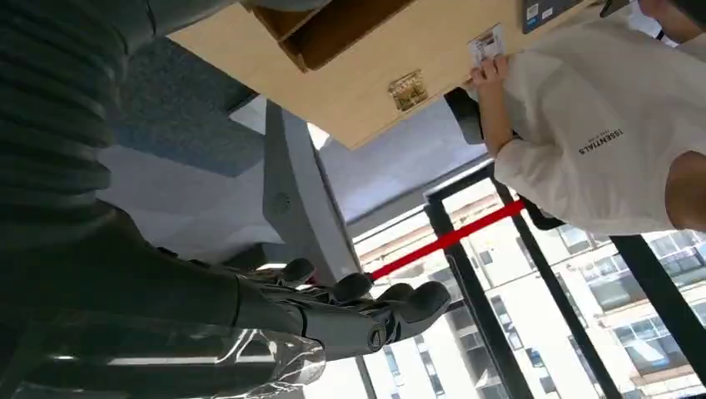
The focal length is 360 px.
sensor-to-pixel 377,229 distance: 11.6 feet.
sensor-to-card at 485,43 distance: 1.9 feet.
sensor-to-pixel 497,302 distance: 10.0 feet.
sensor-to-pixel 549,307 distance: 9.4 feet.
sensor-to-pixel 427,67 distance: 1.9 feet.
